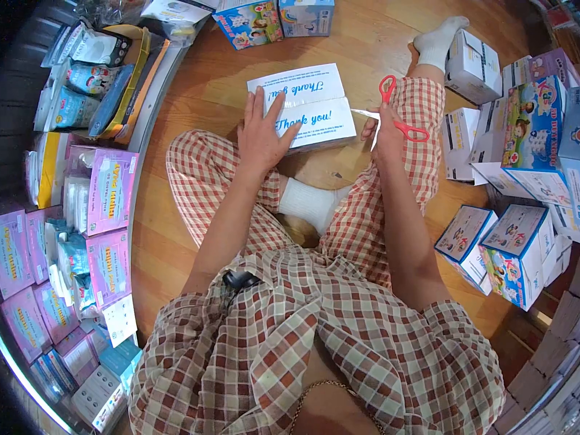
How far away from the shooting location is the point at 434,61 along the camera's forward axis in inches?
15.56

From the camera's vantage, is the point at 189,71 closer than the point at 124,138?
No

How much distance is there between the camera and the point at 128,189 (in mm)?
434

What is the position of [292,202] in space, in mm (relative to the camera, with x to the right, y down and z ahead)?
(5, -33, 492)

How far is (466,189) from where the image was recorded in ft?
1.642

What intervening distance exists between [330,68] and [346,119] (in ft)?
0.383

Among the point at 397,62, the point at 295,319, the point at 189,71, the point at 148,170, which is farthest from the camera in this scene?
the point at 148,170

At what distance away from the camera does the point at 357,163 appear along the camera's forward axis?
531 millimetres

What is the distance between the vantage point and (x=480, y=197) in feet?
1.633

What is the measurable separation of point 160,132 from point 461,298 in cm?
112.9

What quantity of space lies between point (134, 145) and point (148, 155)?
14.9cm

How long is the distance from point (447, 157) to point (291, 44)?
1.750ft

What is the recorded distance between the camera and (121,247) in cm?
44.9

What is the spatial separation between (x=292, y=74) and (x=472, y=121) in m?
0.430

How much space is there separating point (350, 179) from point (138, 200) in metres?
0.654

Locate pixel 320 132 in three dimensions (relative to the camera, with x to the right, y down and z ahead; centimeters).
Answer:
(5.5, -16.0, 39.3)

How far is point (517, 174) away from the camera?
0.732 feet

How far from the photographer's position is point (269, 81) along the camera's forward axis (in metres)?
0.384

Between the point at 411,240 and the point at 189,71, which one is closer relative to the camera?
the point at 411,240

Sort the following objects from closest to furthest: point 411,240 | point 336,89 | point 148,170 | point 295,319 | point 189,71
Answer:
point 295,319
point 411,240
point 336,89
point 189,71
point 148,170

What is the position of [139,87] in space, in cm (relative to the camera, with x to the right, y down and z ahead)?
(-34.7, -29.0, 35.1)

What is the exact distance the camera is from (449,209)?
0.513m

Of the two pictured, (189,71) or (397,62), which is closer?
(397,62)
